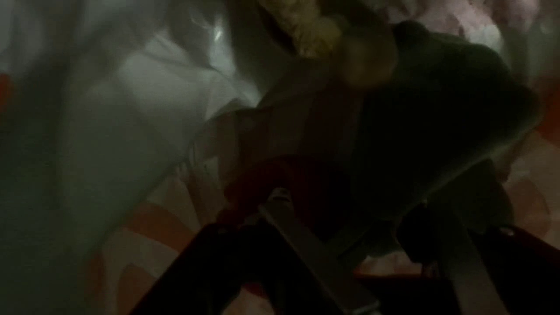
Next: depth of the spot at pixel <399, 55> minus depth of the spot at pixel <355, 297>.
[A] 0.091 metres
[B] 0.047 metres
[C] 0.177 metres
[B]

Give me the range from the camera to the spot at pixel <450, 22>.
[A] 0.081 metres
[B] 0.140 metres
[B]

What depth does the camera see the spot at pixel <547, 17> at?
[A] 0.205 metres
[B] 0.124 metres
[B]

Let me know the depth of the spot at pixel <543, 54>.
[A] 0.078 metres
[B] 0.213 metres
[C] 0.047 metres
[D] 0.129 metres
[D]

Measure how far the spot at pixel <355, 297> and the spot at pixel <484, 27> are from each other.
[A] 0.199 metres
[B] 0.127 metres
[B]

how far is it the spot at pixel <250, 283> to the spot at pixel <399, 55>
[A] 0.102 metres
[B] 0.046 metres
[A]

